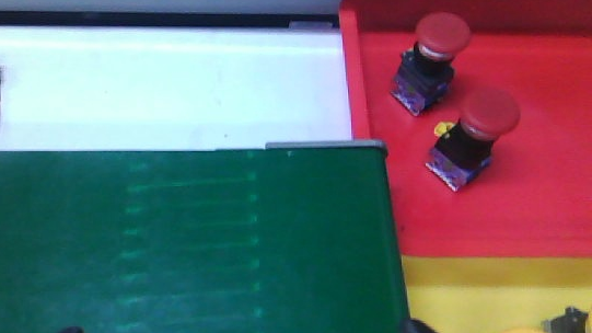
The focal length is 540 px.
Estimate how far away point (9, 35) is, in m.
0.48
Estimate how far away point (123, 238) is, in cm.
32.0
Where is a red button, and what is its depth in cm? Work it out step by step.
Position in the image: (442, 32)
Opposite edges: (419, 21), (467, 45)
Size in the image = √((467 - 419)² + (45 - 21)²) = 54 px
True size ≈ 3.8 cm
Depth = focal length · true size / size in the image = 540 · 3.8 / 54 = 38.0 cm
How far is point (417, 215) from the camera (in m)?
0.41
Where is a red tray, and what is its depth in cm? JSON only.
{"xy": [527, 208], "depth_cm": 40.7}
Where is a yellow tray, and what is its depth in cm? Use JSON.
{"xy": [472, 298], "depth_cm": 37.5}
